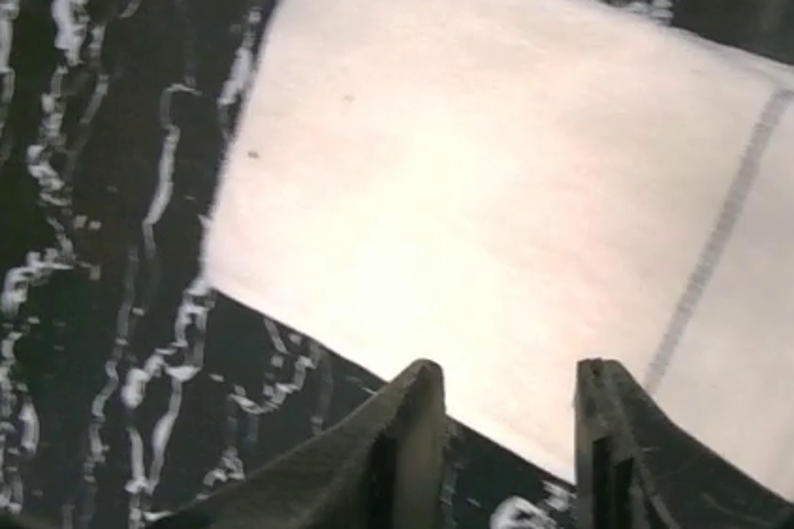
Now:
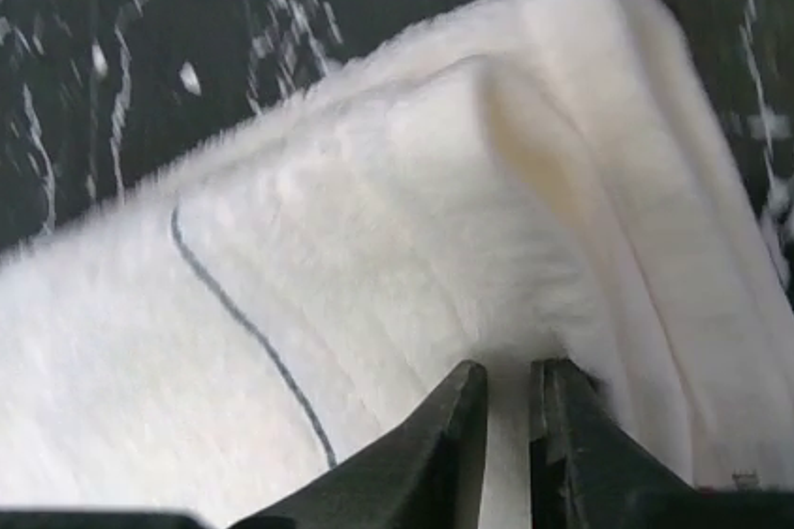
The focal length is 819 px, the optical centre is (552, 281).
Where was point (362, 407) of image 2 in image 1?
[685, 131]
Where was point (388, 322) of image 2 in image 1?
[711, 71]
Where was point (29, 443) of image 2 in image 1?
[414, 215]
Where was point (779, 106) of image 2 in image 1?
out of view
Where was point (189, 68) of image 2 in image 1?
out of view
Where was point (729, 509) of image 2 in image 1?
on the gripper
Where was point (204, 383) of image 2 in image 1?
[569, 140]
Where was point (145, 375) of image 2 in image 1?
[525, 143]
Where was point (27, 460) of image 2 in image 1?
[409, 229]
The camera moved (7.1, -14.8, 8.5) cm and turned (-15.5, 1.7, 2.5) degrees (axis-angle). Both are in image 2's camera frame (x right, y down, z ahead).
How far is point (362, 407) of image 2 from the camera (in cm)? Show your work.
Match in image 1: (685, 131)
Lens distortion: small
Corrected for the turn = (685, 131) rotated by (15.5, -1.7, -2.5) degrees = (659, -121)
Disparity in y = -121 - 407 = -528 px
Pixels from centre = -121 - 281 = -402 px
Depth = (focal length × move down - pixels from centre × move ahead) / disparity = (819 × (-14.8) - (-402) × 8.5) / (-528) = (-12121.2 - (-3417)) / (-528) = -8704.2 / (-528) = 16.5 cm
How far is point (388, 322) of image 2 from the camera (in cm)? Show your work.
Match in image 1: (711, 71)
Lens distortion: small
Corrected for the turn = (711, 71) rotated by (15.5, -1.7, -2.5) degrees = (687, -195)
Disparity in y = -195 - 322 = -517 px
Pixels from centre = -195 - 281 = -476 px
Depth = (focal length × move down - pixels from centre × move ahead) / disparity = (819 × (-14.8) - (-476) × 8.5) / (-517) = (-12121.2 - (-4046)) / (-517) = -8075.2 / (-517) = 15.6 cm
